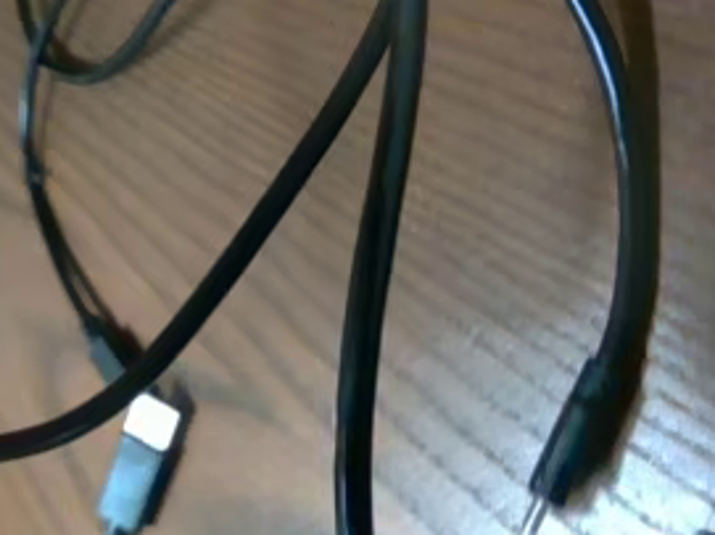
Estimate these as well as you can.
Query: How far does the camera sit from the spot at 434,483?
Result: Roughly 17.3 cm.
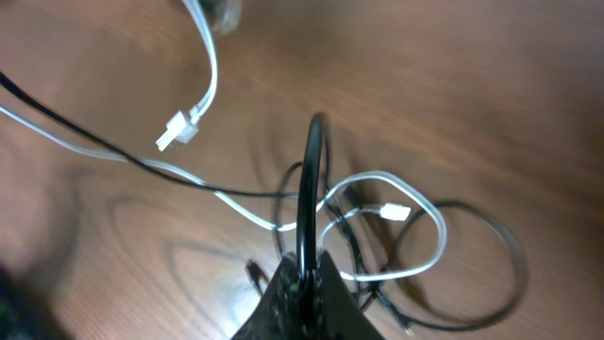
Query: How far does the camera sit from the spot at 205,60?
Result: Roughly 42.3 cm.
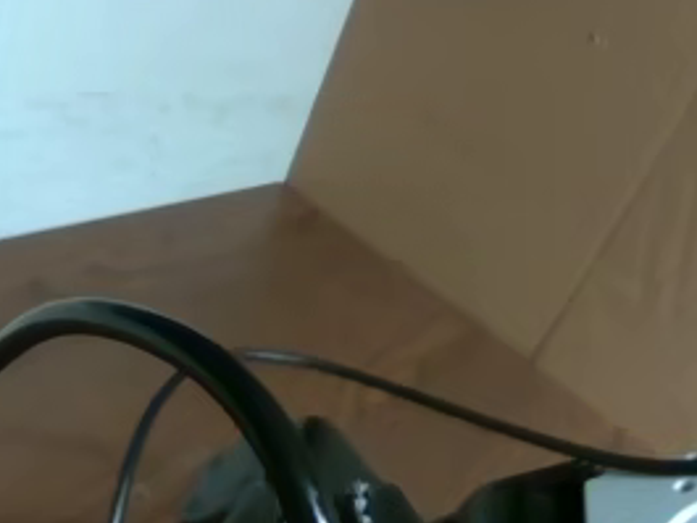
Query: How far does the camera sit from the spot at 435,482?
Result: Roughly 77.4 cm.
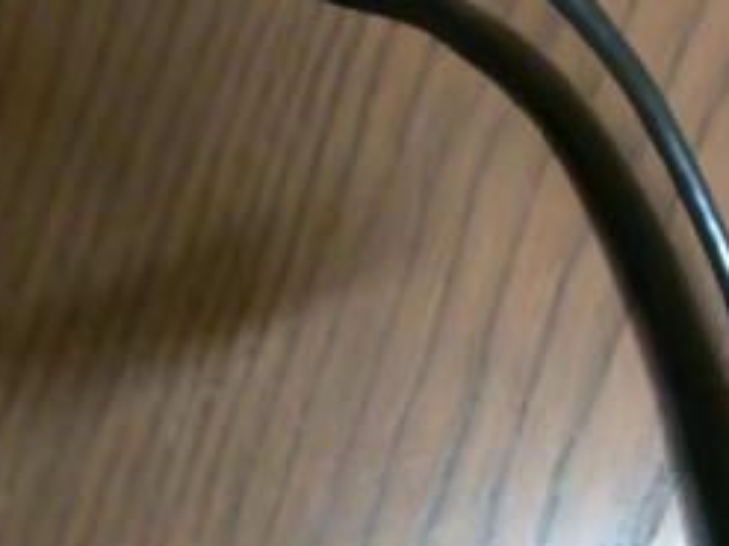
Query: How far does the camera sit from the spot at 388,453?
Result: Roughly 15.3 cm.
